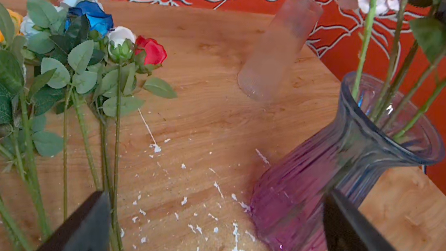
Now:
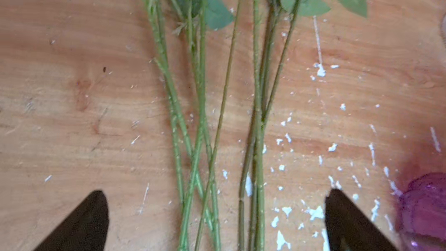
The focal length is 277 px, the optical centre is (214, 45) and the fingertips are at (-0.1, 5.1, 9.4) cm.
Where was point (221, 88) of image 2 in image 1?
[63, 200]
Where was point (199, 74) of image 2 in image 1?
[36, 196]
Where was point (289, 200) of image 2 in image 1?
out of view
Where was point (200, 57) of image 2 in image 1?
[34, 181]
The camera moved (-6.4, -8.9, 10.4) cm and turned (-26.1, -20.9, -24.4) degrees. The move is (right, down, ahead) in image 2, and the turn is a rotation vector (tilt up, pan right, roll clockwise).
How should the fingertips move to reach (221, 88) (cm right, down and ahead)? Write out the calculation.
In image 1: (63, 200)
Lens distortion: small, but non-square pixels can throw off triangulation
Depth: about 27.1 cm
Right of the camera: about 0.7 cm
Down from the camera: about 3.9 cm
Offset = (right, down, depth) - fingertips = (0.7, 3.9, 27.1) - (-0.1, 5.1, 9.4) = (0.8, -1.2, 17.7) cm
Between the fingers? no
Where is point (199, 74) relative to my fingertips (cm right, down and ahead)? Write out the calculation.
In image 1: (36, 196)
Lens distortion: small, but non-square pixels can throw off triangulation
Depth: about 24.9 cm
Right of the camera: about -1.3 cm
Down from the camera: about 2.4 cm
Offset = (right, down, depth) - fingertips = (-1.3, 2.4, 24.9) - (-0.1, 5.1, 9.4) = (-1.2, -2.7, 15.5) cm
Between the fingers? no
